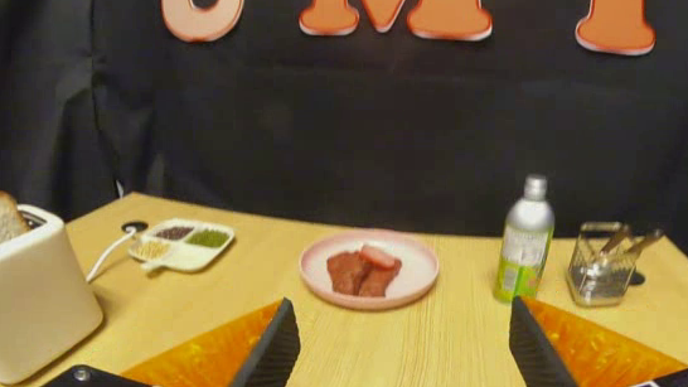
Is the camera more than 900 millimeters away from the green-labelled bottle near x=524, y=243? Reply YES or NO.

NO

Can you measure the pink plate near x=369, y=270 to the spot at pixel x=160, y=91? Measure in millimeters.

In the real scene, the pink plate near x=369, y=270 and the spot at pixel x=160, y=91 are separated by 798 millimeters, point to point.

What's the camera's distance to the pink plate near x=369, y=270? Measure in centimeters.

From the viewpoint of this photo, the pink plate near x=369, y=270 is 58.1 centimeters away.

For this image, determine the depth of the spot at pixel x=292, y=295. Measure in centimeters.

From the lens, the spot at pixel x=292, y=295 is about 56.2 centimeters away.

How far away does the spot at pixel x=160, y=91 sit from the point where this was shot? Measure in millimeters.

The spot at pixel x=160, y=91 has a depth from the camera of 1002 millimeters.

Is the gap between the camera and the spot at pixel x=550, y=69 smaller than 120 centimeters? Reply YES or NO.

YES

